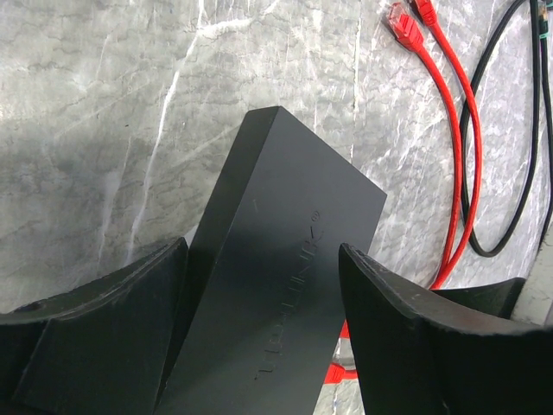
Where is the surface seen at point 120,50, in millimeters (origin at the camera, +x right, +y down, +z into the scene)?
(-59, -61, 128)

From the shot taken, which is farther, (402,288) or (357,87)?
(357,87)

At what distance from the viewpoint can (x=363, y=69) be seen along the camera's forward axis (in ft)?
0.720

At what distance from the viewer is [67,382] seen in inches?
2.64

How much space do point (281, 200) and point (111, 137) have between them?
74 millimetres

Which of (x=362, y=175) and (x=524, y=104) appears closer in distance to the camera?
(x=362, y=175)

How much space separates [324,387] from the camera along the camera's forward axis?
0.766ft

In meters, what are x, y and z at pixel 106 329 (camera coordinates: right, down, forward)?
(-0.041, 0.029, 0.081)

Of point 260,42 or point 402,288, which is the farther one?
point 260,42

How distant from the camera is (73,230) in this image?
12.5cm

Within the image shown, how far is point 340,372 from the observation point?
21.9 cm

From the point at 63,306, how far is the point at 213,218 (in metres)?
0.079

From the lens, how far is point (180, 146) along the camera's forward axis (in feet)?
0.485

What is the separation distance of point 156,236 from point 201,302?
0.116 feet

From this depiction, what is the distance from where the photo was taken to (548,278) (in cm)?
12.6

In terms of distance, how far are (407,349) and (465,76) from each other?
0.304 metres

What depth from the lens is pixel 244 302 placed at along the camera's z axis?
0.148m

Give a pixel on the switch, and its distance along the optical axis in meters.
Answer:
[276,285], 0.159 meters
